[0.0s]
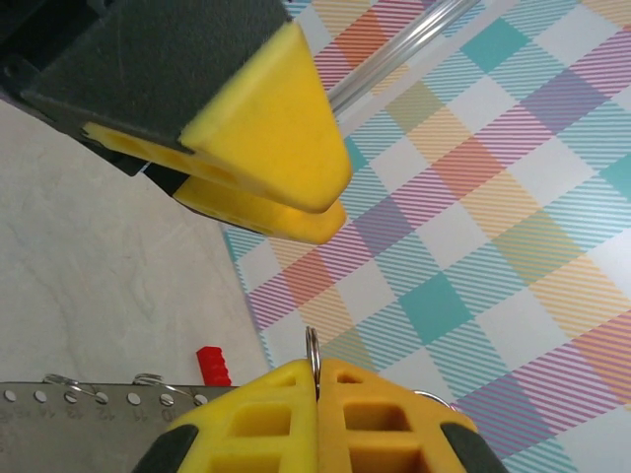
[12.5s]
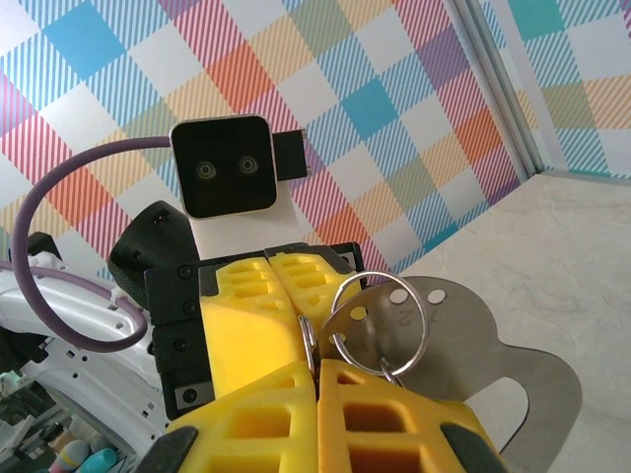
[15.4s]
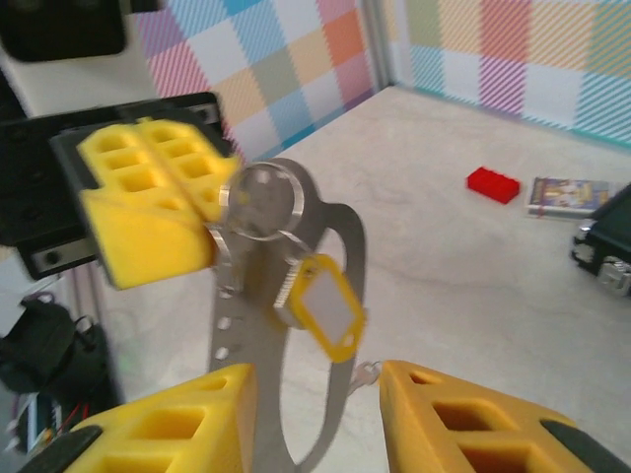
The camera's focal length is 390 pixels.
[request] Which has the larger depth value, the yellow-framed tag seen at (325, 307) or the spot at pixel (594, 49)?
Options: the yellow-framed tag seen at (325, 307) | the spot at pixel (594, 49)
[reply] the spot at pixel (594, 49)
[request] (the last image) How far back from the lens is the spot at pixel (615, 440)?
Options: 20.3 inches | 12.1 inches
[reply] 12.1 inches
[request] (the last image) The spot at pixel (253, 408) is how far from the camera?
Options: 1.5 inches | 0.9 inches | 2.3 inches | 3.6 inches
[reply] 3.6 inches
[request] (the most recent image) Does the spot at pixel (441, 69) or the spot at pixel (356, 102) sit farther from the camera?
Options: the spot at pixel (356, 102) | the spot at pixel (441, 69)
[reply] the spot at pixel (356, 102)
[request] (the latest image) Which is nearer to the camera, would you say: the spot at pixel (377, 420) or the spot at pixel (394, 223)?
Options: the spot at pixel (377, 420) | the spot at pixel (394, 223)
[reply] the spot at pixel (377, 420)
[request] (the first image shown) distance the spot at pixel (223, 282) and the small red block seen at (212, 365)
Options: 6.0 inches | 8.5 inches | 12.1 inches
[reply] 8.5 inches
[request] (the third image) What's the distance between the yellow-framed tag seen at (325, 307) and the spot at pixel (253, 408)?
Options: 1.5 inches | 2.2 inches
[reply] 1.5 inches
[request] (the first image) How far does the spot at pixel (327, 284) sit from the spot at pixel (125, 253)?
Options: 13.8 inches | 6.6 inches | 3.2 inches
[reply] 13.8 inches
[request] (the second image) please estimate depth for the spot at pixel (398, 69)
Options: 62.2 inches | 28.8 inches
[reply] 28.8 inches
